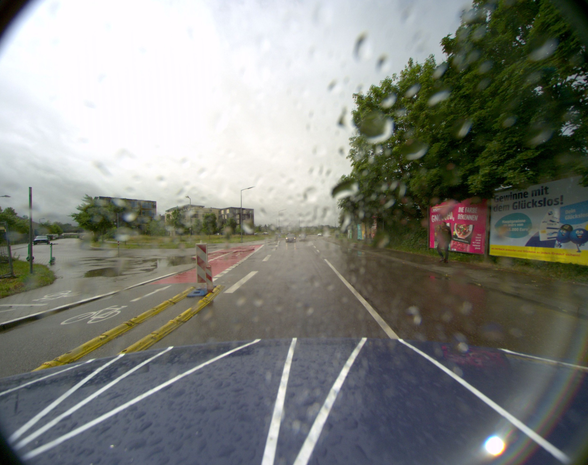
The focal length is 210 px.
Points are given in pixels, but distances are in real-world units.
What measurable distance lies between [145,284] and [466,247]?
13.4 meters

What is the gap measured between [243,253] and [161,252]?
8.81 meters

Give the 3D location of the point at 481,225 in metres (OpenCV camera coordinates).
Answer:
(7.98, -0.41, 8.82)

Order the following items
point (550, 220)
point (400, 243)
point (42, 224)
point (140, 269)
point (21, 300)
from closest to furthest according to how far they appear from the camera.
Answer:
point (21, 300) < point (550, 220) < point (140, 269) < point (400, 243) < point (42, 224)

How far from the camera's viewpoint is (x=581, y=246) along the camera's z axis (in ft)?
18.6

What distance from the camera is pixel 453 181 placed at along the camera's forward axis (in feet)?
24.1

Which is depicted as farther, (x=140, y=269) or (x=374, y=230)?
(x=374, y=230)

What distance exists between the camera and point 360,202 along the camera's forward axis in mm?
19195

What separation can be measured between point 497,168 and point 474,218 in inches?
166

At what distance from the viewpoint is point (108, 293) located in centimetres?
596

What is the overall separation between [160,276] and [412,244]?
14.6 m

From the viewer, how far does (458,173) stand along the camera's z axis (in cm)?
810

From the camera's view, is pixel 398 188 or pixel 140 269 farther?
pixel 398 188

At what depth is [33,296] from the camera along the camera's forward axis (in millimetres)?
5834

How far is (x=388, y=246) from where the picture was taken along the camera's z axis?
1674 centimetres

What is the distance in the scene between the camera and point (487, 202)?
772 centimetres

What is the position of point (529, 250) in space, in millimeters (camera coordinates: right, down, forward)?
(7864, 512, 6941)

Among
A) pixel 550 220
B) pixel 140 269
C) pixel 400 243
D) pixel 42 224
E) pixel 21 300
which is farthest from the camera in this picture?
pixel 42 224

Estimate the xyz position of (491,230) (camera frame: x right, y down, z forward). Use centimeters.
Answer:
(796, -16, 838)

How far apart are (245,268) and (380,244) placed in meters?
13.4

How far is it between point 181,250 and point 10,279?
14251 mm

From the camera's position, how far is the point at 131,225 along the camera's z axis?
2832cm

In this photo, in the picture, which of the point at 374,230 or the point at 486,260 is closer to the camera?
the point at 486,260
